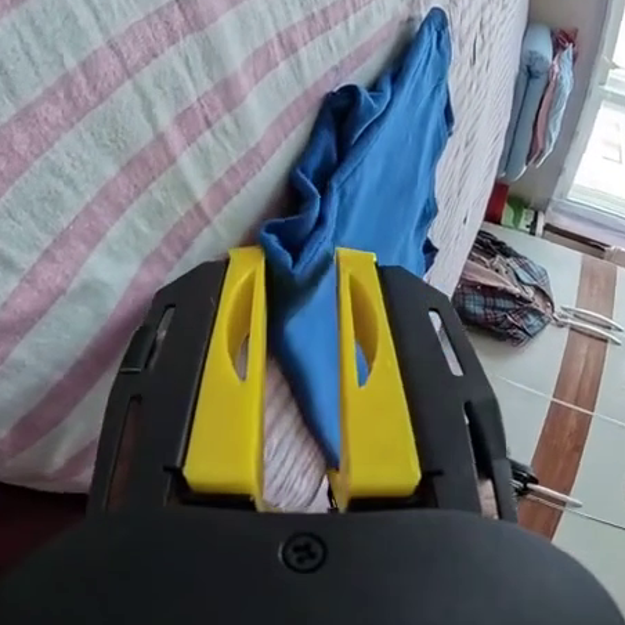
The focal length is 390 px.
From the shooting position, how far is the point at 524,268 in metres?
2.11

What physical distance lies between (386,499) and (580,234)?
3.21 m

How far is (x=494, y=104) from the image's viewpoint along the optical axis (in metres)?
0.97

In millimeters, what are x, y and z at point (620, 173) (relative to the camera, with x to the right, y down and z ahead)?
(2296, -920, 2221)

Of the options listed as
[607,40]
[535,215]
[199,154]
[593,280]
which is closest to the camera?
[199,154]

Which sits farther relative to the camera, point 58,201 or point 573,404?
point 573,404

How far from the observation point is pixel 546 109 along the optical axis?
148.1cm

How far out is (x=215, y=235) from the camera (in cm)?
19.0

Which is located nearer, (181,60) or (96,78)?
(96,78)

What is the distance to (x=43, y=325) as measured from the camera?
0.397ft

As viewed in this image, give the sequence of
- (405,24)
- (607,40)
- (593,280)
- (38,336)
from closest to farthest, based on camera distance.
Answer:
(38,336), (405,24), (607,40), (593,280)

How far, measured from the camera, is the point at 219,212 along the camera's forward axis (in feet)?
0.61

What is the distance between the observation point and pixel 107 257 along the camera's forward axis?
0.14 metres

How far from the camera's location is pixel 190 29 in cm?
12.2

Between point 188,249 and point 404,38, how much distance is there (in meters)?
0.30

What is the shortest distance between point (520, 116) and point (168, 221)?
1943 mm

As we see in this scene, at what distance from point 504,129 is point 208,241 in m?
1.72

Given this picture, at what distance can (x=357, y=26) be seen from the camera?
0.745 ft

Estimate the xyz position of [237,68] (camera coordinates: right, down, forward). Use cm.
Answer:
(-3.4, -11.2, 15.4)

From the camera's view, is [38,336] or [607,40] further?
[607,40]

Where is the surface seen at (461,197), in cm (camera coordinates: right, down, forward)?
(38.8, -28.8, 93.3)

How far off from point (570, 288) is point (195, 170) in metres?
2.66

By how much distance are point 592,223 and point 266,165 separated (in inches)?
129.08
